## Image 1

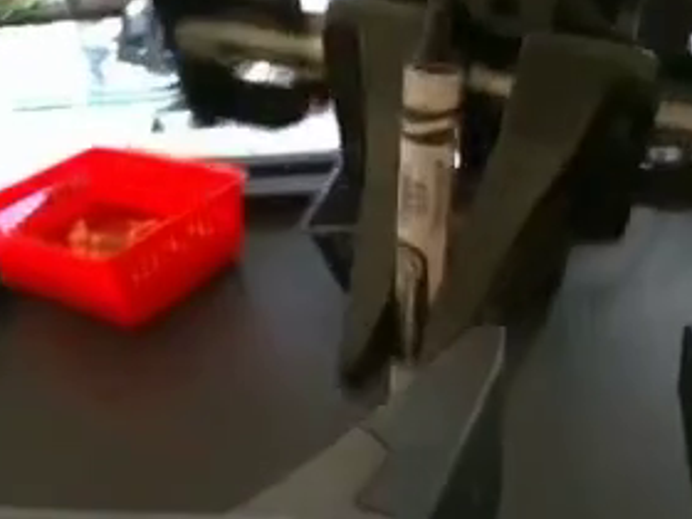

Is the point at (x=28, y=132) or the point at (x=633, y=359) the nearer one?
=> the point at (x=633, y=359)
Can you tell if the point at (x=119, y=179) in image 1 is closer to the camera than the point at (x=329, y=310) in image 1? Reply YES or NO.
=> NO
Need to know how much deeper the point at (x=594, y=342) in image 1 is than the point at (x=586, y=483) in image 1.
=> 74 mm
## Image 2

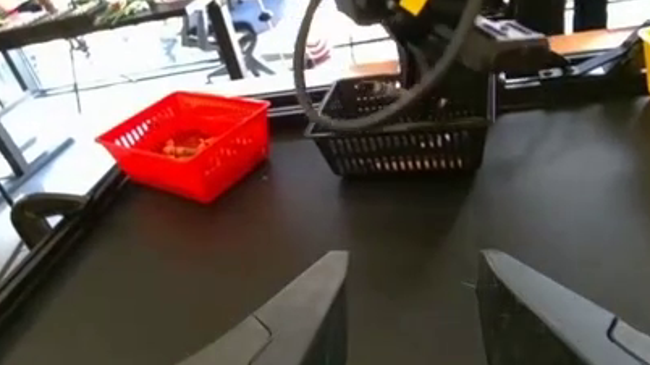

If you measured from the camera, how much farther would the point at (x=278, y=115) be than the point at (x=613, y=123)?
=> 143 mm
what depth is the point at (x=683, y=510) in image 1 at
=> 303 mm
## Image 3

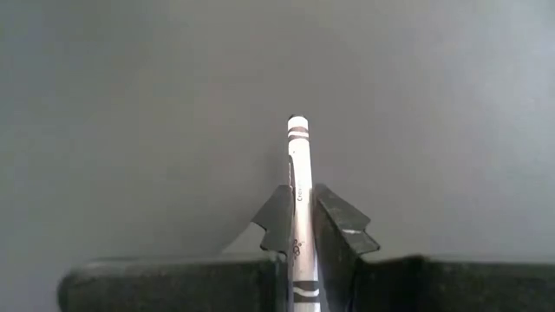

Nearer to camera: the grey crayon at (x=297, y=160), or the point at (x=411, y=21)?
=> the grey crayon at (x=297, y=160)
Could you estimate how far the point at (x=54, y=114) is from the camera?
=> 139 mm
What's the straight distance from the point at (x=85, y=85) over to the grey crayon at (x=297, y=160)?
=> 120 mm
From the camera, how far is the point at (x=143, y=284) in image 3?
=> 37 mm
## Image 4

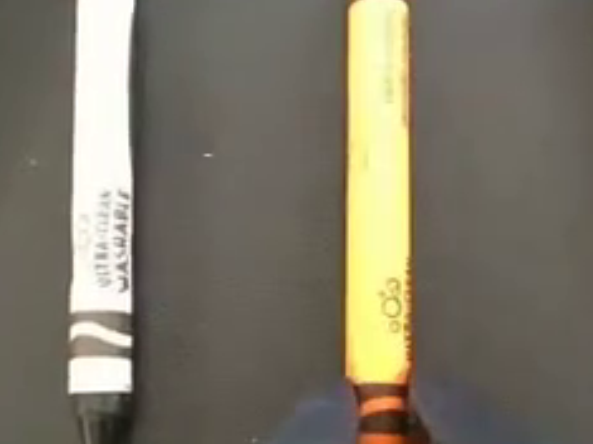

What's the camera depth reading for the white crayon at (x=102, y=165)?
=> 114 mm
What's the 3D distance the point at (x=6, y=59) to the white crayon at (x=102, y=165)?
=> 29 mm
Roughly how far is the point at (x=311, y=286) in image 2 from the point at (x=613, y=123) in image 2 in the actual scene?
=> 444 mm
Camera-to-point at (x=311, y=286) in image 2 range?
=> 87 mm
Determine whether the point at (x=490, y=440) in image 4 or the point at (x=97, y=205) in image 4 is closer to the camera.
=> the point at (x=490, y=440) in image 4
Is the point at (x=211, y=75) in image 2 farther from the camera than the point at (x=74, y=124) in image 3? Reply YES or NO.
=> YES
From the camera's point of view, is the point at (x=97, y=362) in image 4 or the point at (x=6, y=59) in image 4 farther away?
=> the point at (x=6, y=59) in image 4
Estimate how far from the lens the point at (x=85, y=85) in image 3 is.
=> 147 mm
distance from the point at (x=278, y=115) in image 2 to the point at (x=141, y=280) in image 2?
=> 246 mm
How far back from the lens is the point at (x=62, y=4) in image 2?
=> 2098 mm
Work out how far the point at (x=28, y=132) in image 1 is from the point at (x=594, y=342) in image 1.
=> 3347 mm
